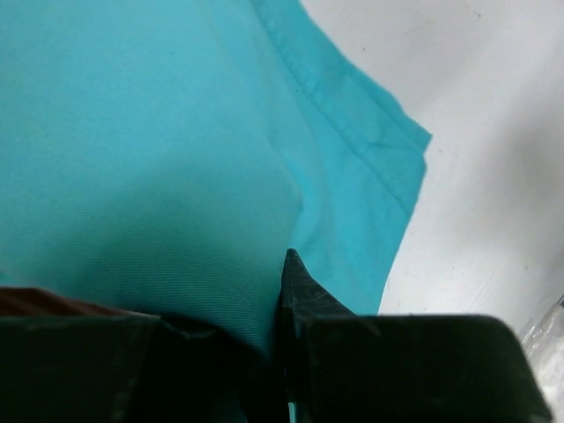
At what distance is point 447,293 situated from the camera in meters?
0.362

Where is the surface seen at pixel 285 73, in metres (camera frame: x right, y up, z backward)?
(0.001, 0.112, -0.270)

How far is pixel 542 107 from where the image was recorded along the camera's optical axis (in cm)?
35.5

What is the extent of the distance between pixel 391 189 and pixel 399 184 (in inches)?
0.40

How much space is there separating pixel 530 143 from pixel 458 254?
139 millimetres

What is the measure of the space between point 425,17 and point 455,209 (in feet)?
0.596

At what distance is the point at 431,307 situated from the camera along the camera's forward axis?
35.9 centimetres

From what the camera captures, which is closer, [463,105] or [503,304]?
[463,105]

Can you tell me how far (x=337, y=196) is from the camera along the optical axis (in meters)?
0.286

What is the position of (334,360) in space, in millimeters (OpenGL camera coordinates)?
(4, -13, -31)

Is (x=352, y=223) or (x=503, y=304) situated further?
(x=503, y=304)

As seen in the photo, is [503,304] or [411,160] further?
[503,304]

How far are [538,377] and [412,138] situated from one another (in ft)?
1.125

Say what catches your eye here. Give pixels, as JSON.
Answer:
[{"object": "teal cloth", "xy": [159, 159]}]

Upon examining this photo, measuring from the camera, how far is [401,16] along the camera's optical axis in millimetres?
298

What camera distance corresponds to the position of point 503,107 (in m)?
0.342

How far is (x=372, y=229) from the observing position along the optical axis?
0.303 m

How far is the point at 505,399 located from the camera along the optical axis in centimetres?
2.9
